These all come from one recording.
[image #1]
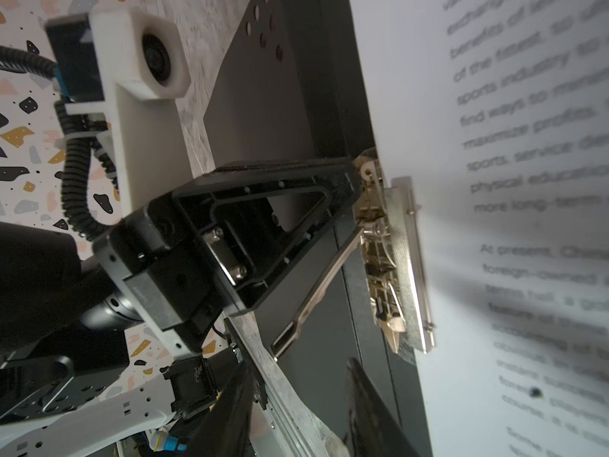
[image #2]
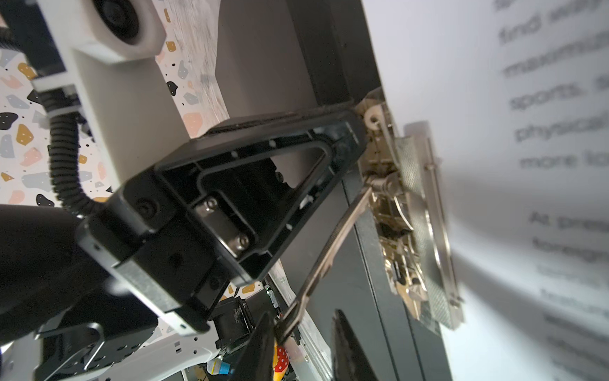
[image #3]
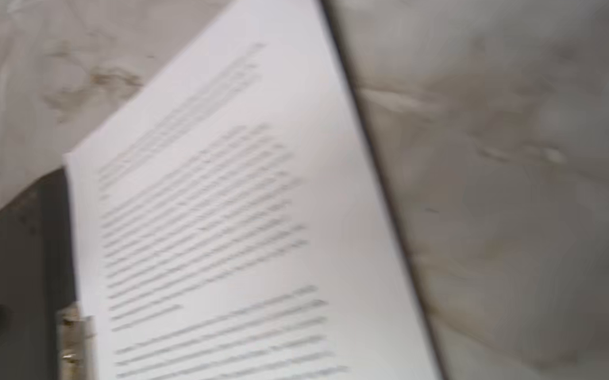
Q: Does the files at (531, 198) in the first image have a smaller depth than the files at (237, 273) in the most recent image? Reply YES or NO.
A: YES
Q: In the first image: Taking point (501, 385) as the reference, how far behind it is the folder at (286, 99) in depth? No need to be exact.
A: 6 cm
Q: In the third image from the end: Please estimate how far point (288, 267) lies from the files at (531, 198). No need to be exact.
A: 9 cm
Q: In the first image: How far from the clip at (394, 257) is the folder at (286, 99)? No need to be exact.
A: 11 cm
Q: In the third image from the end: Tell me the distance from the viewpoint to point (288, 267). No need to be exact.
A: 13 cm
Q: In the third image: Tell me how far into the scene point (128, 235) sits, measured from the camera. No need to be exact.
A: 23 cm
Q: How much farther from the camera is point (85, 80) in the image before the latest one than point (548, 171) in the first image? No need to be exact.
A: 2 cm
